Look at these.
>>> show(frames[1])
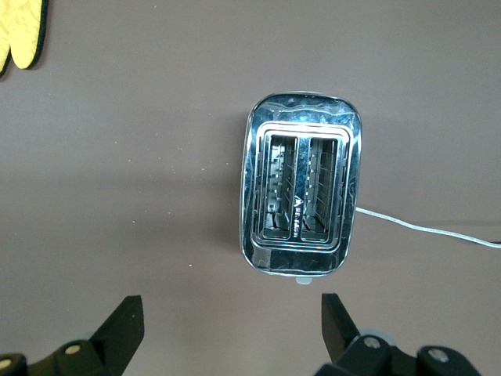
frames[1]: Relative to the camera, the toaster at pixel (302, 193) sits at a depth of 400mm.
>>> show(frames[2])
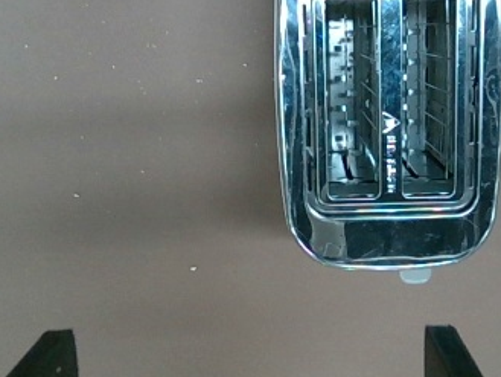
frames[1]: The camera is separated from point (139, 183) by 592mm.
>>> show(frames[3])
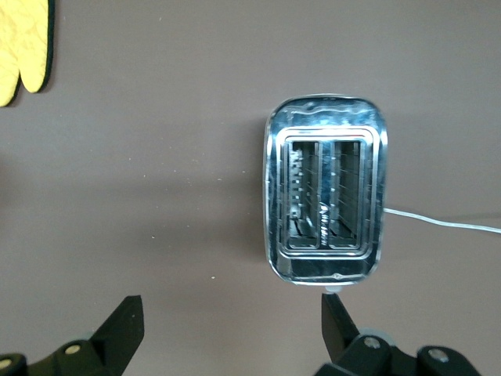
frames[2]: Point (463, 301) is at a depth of 616mm.
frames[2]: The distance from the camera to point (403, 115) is 394mm.
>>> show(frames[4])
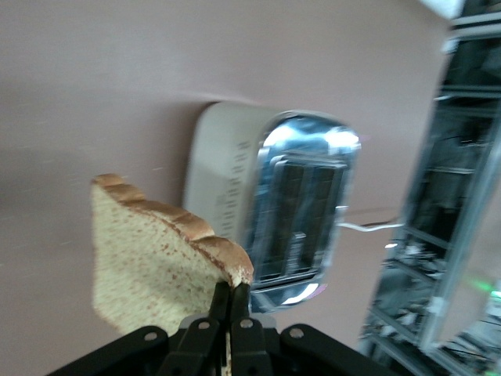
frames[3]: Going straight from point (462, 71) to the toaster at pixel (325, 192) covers 372mm.
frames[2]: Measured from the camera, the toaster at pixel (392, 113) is 392mm away.
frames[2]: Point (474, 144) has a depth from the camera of 396mm.
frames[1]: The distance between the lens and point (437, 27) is 532mm.
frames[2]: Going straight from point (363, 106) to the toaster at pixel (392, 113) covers 61mm.
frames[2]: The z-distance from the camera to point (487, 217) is 408mm.
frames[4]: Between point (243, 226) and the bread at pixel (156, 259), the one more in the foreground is the bread at pixel (156, 259).
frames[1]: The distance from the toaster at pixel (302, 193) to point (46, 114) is 519mm.
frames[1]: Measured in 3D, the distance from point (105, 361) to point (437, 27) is 667mm.
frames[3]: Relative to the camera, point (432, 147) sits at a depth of 545mm.
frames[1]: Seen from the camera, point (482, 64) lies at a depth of 538mm.
